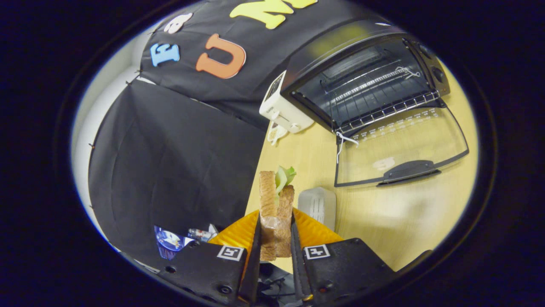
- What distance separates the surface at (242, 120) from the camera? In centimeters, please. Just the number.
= 91.1
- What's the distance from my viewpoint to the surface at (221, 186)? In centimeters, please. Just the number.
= 81.2
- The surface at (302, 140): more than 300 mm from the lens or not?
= Yep.
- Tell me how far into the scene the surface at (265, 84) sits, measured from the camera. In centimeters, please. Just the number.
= 63.6
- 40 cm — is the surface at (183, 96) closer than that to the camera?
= Nope.
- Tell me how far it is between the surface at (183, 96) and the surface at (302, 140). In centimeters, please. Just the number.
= 90.9
